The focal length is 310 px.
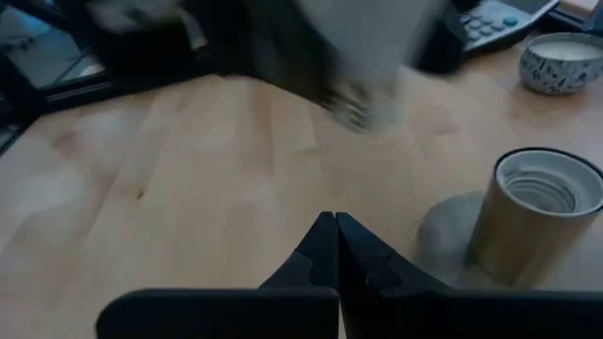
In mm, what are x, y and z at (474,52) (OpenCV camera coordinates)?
(196, -136, 350)

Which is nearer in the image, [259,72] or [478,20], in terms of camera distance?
[259,72]

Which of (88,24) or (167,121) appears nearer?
(88,24)

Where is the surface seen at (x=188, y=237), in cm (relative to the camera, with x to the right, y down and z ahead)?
(-9.4, 5.5, 24.6)

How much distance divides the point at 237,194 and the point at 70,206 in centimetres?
18.2

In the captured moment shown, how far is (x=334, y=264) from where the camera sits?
0.068m

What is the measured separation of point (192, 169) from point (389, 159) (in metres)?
0.193

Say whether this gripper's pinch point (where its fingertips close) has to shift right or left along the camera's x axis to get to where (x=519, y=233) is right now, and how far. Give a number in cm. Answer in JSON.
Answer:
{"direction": "right", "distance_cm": 9.1}

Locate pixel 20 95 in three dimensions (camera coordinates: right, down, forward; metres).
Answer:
(-0.431, -0.113, 0.457)

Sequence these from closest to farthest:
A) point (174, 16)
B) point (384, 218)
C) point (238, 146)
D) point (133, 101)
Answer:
point (174, 16) → point (384, 218) → point (238, 146) → point (133, 101)

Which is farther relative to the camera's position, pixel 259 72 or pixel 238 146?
pixel 238 146

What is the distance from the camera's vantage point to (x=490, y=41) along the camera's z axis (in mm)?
341

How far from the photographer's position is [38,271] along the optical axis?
25.2 centimetres

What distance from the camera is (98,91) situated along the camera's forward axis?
472 mm

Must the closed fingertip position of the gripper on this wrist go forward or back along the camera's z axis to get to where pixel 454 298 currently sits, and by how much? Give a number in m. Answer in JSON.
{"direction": "back", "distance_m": 0.075}

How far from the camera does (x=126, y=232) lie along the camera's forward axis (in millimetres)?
264

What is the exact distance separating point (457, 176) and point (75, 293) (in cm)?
30.5

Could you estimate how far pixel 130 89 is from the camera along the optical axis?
470 mm

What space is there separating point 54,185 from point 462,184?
16.36 inches

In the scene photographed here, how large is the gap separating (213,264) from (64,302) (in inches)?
4.55

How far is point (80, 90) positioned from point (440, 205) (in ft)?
1.786

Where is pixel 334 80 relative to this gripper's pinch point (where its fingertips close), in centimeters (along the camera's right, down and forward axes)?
(-0.2, -4.3, -2.7)

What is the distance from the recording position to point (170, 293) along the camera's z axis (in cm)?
3.5

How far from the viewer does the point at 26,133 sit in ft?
1.490

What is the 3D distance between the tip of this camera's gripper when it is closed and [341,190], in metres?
0.143

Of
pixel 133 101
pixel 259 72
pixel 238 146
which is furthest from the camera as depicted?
pixel 133 101

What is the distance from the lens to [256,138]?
326 millimetres
